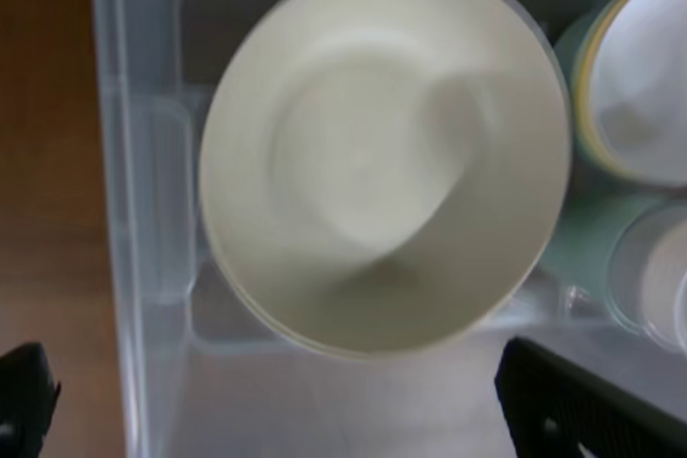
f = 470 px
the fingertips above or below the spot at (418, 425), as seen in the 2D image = Above.
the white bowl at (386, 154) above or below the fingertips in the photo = Above.
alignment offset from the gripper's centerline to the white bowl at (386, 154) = 6 cm to the right, 3 cm down.
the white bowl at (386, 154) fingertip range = 21 cm.
